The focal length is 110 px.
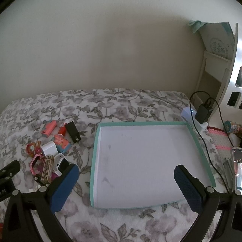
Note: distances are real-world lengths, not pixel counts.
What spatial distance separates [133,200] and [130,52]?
581 mm

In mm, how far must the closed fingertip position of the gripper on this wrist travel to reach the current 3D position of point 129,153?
166

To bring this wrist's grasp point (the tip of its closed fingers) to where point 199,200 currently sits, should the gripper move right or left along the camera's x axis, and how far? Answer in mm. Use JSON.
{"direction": "right", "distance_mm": 46}

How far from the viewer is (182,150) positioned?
0.287 meters

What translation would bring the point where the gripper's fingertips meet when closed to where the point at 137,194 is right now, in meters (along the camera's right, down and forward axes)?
(0.028, 0.108, 0.080)

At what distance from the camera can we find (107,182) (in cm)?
22.9

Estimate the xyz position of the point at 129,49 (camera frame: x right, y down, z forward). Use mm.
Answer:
(36, -351, 480)

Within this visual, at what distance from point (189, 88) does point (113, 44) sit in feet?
1.574

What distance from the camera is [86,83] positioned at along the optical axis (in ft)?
1.962

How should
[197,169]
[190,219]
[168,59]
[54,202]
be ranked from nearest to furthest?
[54,202] < [190,219] < [197,169] < [168,59]

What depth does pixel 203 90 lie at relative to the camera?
0.485 meters

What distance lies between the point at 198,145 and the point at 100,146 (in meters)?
0.283

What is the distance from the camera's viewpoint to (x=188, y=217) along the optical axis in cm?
14.7

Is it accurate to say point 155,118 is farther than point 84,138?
Yes

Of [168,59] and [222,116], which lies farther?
[168,59]

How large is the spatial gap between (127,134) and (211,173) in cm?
26.7

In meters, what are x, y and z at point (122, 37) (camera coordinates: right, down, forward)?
(0.002, -0.401, 0.443)

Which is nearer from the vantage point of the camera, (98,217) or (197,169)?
(98,217)

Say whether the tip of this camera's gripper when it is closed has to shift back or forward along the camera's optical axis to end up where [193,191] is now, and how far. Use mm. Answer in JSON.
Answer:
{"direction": "back", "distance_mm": 66}

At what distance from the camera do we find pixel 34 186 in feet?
0.662

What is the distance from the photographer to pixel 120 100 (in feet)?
1.562

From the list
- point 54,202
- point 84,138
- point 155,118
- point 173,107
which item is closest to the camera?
point 54,202

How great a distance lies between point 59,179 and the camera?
7.2 centimetres

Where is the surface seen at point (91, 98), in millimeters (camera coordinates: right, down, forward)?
(-131, -102, 500)

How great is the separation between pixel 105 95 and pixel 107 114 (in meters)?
0.152

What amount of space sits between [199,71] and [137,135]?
53.9 cm

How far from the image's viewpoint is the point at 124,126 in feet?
1.121
